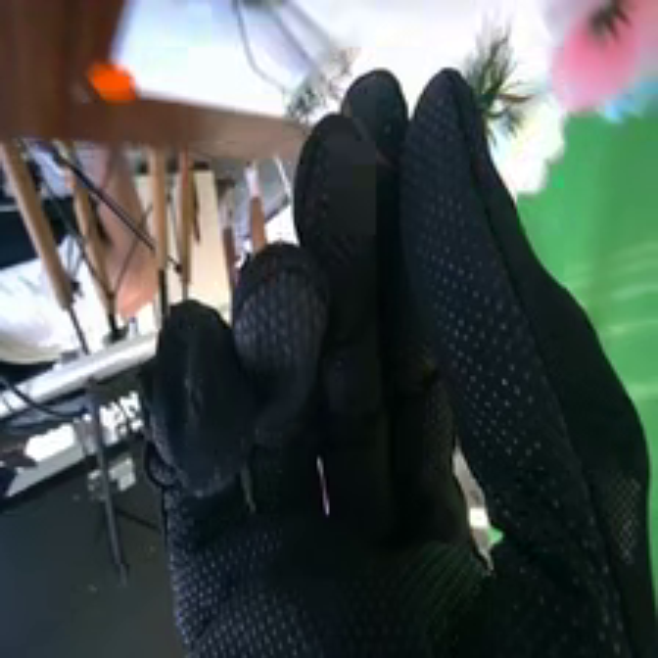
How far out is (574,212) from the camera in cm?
105.3

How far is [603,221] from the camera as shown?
39.82 inches

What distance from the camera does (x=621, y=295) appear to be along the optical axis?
1.005 m

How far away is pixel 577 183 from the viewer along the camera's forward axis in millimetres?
1042

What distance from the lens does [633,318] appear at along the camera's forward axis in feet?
3.263

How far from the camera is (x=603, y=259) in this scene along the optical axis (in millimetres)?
1021

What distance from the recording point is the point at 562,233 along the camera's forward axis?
1076 millimetres

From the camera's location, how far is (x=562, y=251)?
1081 millimetres
